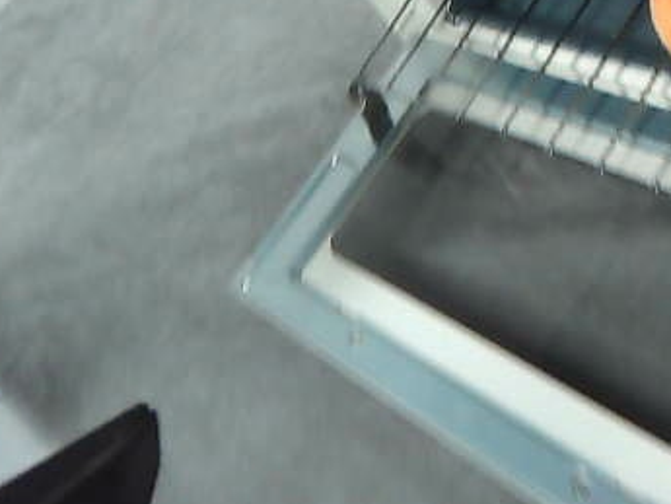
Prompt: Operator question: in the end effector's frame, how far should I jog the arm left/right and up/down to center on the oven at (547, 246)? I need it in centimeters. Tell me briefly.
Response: Shift 5.8 centimeters to the right and 8.6 centimeters down.

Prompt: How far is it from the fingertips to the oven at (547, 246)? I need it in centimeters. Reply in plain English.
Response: Straight-line range from the fingertips to the oven at (547, 246): 28.8 centimeters.

